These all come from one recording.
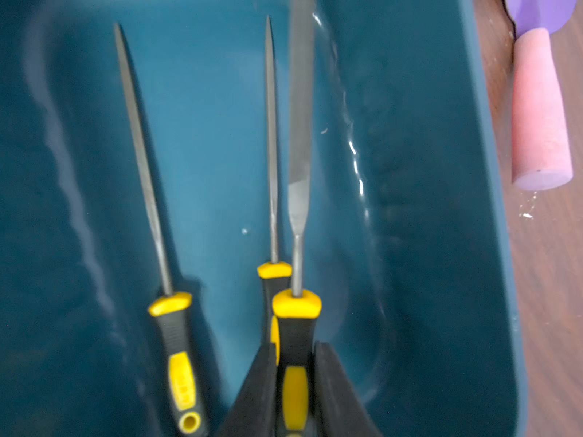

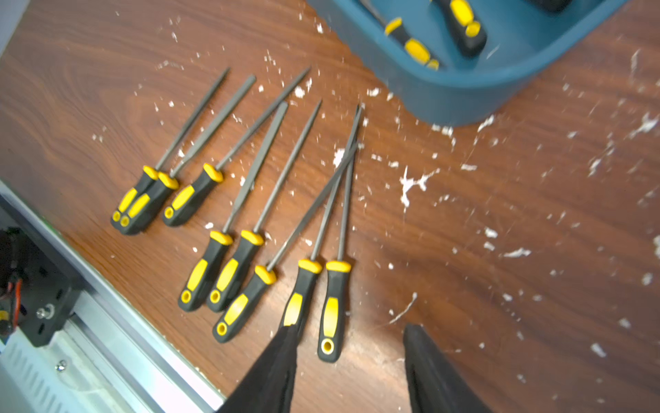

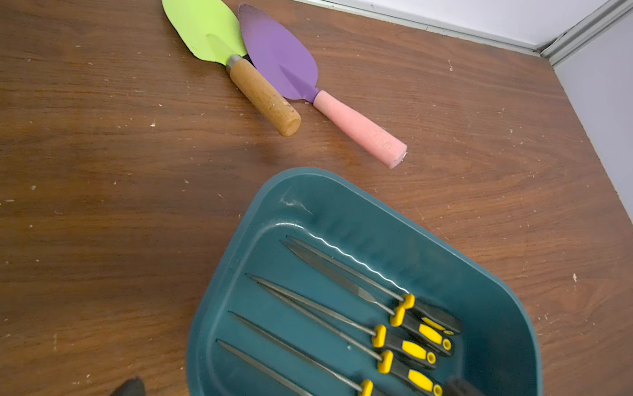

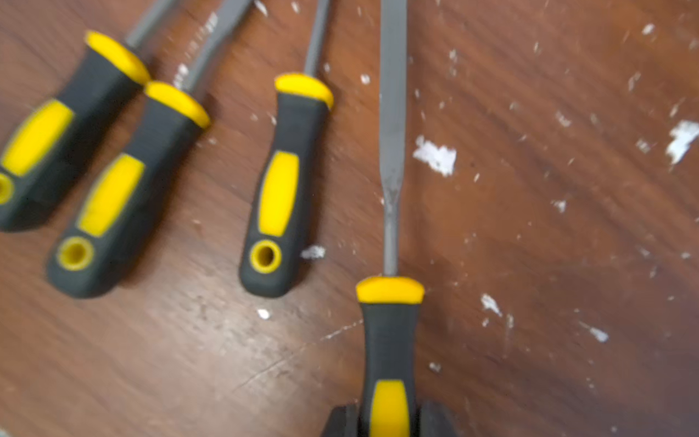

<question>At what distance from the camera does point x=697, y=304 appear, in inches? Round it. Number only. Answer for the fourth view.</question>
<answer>5</answer>
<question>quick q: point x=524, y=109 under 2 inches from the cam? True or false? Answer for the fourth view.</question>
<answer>false</answer>
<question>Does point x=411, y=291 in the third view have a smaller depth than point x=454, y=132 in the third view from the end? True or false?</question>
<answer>false</answer>
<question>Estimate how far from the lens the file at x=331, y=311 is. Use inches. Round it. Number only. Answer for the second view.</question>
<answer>6</answer>
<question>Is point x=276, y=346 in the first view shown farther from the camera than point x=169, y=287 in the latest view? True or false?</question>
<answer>false</answer>
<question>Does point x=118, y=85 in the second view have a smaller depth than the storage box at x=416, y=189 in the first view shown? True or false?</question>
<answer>false</answer>
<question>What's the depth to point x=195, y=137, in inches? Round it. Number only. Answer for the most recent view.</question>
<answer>5</answer>
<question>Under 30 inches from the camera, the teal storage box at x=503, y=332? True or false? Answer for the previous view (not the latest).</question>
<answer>true</answer>
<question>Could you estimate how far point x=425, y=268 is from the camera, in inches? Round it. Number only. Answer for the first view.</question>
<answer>5</answer>
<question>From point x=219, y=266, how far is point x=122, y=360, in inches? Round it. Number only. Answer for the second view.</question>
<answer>5</answer>
